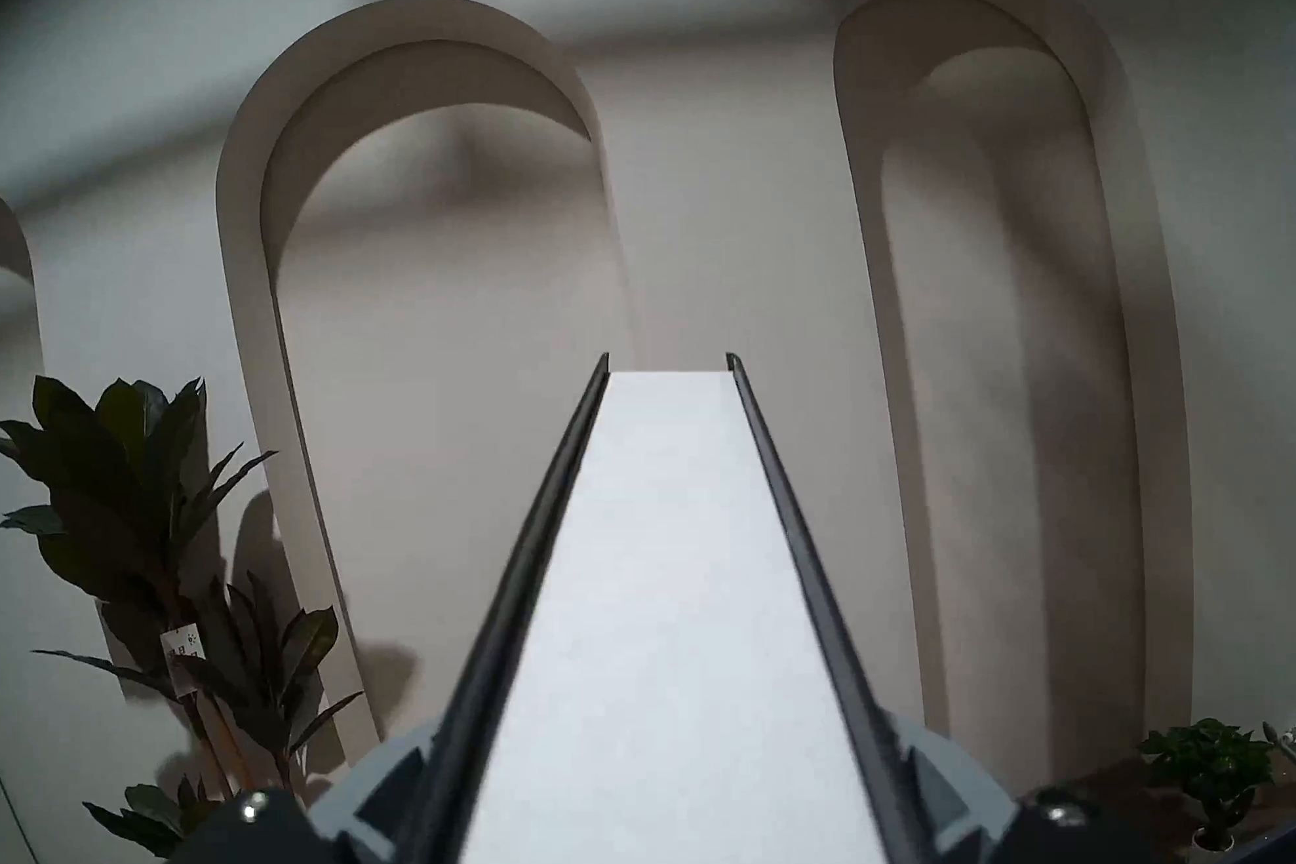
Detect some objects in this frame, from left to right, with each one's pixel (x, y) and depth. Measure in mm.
white paper: [185, 640]; 1097 mm
tall dark green plant: [263, 670]; 1210 mm

